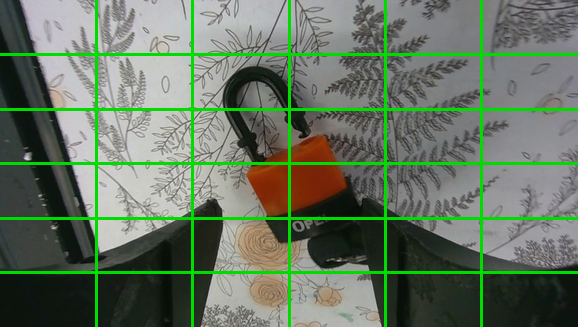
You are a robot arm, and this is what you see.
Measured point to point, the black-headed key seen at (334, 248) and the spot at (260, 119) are 7.7 cm apart.
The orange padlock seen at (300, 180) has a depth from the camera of 13.4 cm.
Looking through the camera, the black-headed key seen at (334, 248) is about 15.5 cm away.
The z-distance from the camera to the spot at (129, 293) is 6.4 cm.
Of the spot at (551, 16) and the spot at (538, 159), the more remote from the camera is the spot at (538, 159).
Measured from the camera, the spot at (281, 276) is 19.1 cm away.
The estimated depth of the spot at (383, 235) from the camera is 10.8 cm.
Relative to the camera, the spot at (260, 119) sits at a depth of 14.5 cm.
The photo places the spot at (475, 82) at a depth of 13.0 cm.
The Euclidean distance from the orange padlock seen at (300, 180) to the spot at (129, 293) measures 8.4 cm.
